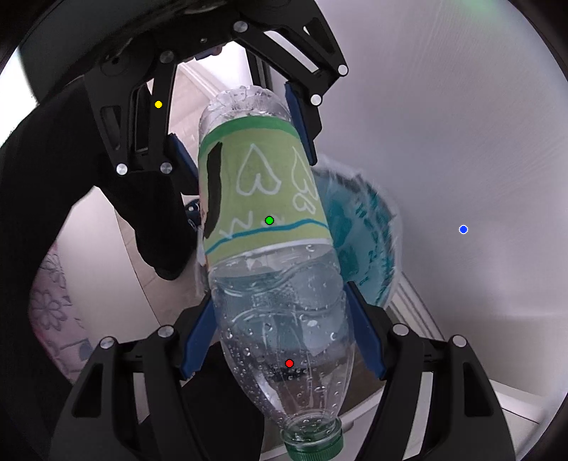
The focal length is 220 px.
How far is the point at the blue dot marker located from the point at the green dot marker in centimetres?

34.4

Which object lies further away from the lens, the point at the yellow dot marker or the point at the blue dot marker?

point at the blue dot marker

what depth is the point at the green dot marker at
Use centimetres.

8.6

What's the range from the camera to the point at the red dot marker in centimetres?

7.9

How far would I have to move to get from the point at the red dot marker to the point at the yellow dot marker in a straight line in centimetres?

13.3

